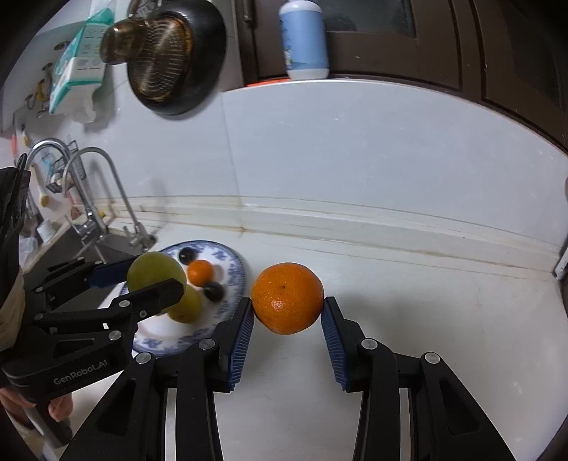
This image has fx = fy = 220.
how wide the orange is? Reply in plain English.
Answer: About 38 millimeters, judging by the image.
Is it the counter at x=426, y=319 or the orange that's closer to the camera? Reply in plain English.
Answer: The orange is the nearer one.
